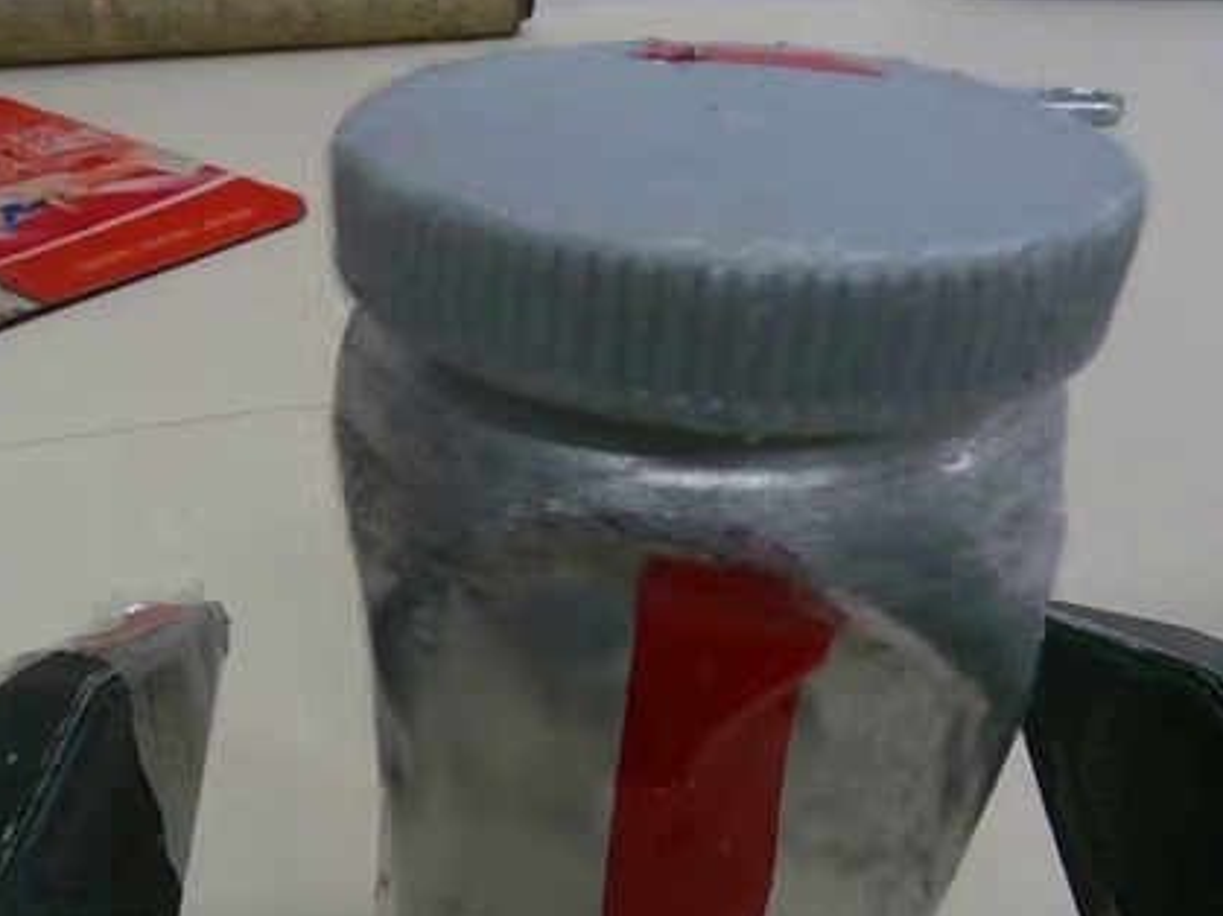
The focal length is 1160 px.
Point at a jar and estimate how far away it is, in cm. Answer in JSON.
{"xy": [722, 328], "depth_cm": 5.5}
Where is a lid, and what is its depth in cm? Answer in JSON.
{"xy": [713, 240], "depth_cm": 5.5}
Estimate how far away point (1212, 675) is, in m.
0.07
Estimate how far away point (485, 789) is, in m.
0.08
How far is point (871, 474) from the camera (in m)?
0.06
